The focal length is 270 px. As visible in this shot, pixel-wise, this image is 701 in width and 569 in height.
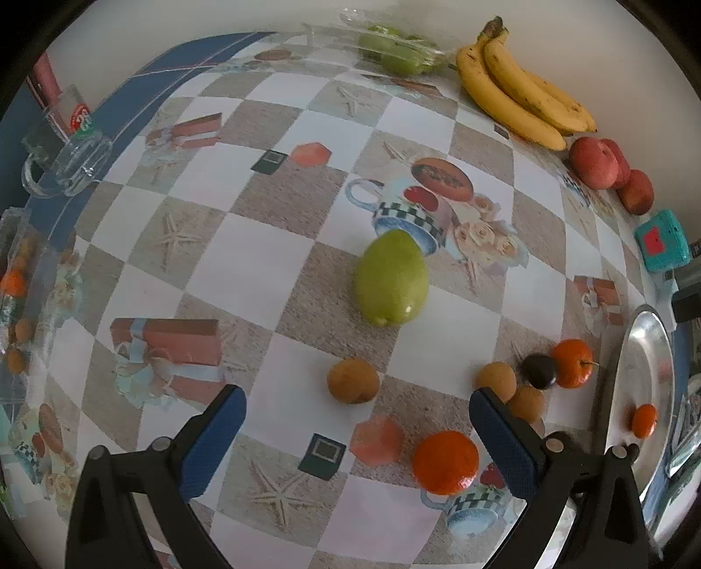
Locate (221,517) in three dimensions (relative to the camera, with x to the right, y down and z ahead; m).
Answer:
(-0.083, 0.130, 0.114)

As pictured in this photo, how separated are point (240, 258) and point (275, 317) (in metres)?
0.04

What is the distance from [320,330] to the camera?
5.91 inches

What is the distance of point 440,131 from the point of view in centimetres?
20.1

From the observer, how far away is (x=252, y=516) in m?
0.12

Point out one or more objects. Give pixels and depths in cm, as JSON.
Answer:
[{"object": "desk", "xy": [306, 197], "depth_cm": 17.0}]

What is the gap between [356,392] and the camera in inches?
5.02

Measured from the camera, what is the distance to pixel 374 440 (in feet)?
0.45

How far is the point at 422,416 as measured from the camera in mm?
144

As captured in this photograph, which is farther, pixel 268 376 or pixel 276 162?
pixel 276 162

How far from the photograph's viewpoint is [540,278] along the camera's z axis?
177 millimetres

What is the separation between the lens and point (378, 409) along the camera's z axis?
143mm

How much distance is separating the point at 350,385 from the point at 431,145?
201 millimetres

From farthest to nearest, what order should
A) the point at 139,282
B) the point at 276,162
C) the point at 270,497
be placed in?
the point at 276,162 → the point at 139,282 → the point at 270,497

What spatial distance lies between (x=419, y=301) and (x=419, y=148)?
14.6cm

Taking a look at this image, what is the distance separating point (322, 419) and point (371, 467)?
1.57 inches

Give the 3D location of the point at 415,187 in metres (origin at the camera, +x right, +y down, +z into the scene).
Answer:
(0.045, -0.089, 0.182)

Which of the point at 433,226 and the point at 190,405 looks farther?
the point at 433,226
